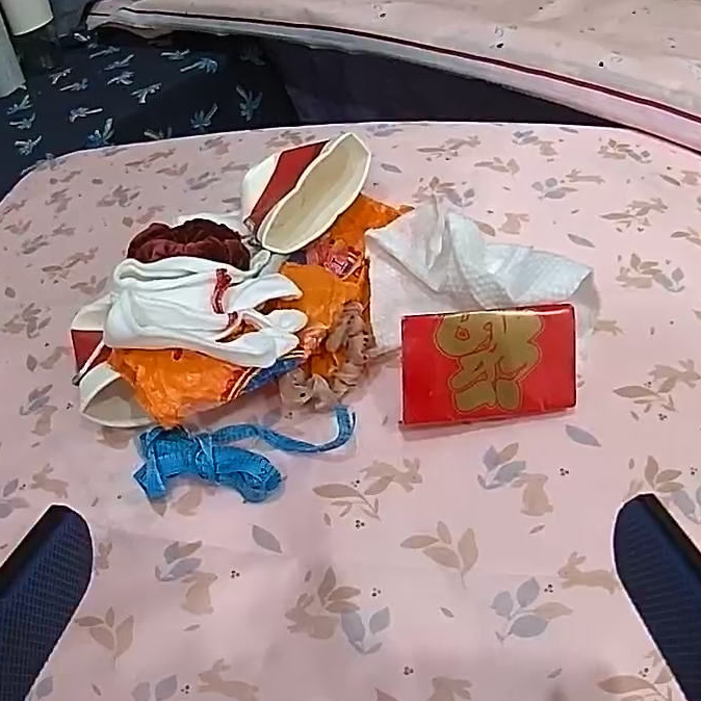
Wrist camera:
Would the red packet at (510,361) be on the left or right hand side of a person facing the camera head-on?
left
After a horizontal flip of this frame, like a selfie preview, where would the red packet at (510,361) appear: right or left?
left
